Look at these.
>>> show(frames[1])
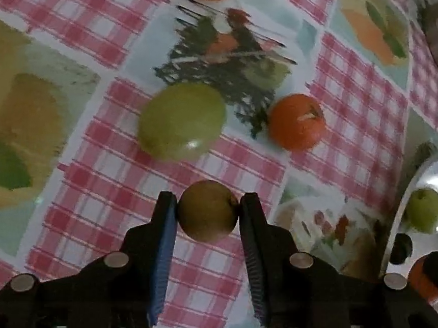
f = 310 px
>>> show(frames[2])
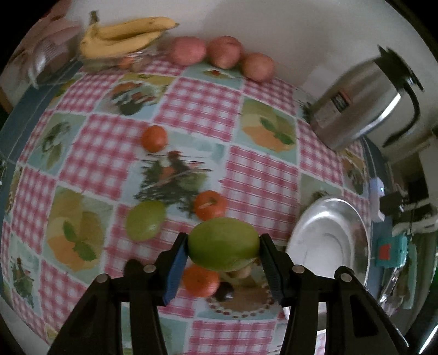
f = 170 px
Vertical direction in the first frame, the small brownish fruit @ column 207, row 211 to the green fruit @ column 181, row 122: up.
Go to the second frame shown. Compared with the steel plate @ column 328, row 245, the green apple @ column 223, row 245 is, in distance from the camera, closer.
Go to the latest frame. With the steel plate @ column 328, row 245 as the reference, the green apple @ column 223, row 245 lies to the left in the picture.
